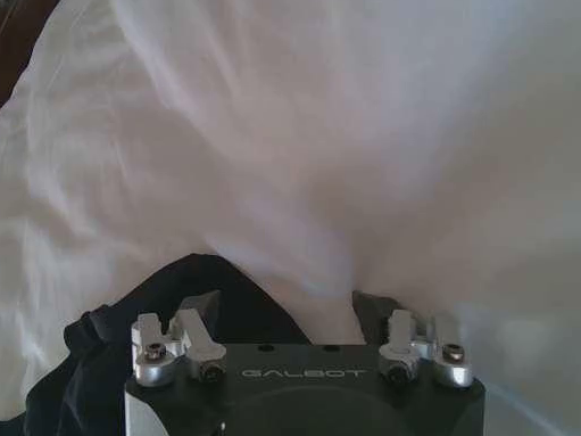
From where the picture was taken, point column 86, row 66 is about 581 mm away.
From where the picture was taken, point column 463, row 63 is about 172 mm away.
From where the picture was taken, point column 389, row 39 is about 203 mm away.
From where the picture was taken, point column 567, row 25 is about 147 mm away.
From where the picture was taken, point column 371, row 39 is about 210 mm away.
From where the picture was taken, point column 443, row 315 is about 150 mm away.
